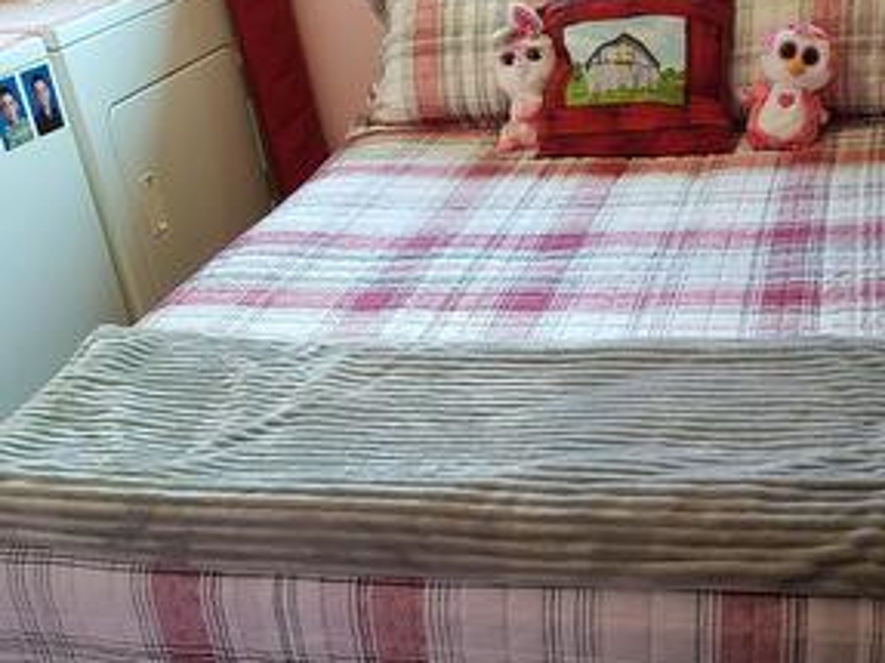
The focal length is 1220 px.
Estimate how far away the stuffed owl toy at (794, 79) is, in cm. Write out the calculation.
Edge pixels: (789, 26), (789, 150)
Actual size ≈ 21.9 cm
Size in pixels = 150 - 26 = 124 px
Distance = focal length × actual size / size in pixels = 1220 × 21.9 / 124 = 215.5 cm
